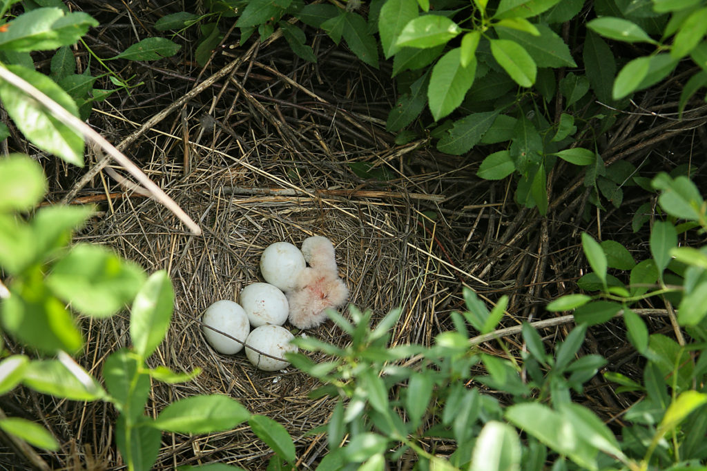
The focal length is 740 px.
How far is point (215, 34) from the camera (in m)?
0.651
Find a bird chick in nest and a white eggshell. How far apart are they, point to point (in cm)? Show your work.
Bird chick in nest: at (316, 285), depth ≈ 69.7 cm
White eggshell: at (269, 347), depth ≈ 65.2 cm
Gap across the image ≈ 6.4 cm
Depth gap = 69.7 − 65.2 = 4.5 cm
Total distance = √(gap across the image² + depth gap²) = √(6.4² + 4.5²) = 7.8 cm
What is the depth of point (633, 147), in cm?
60.6
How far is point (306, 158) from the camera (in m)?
0.704
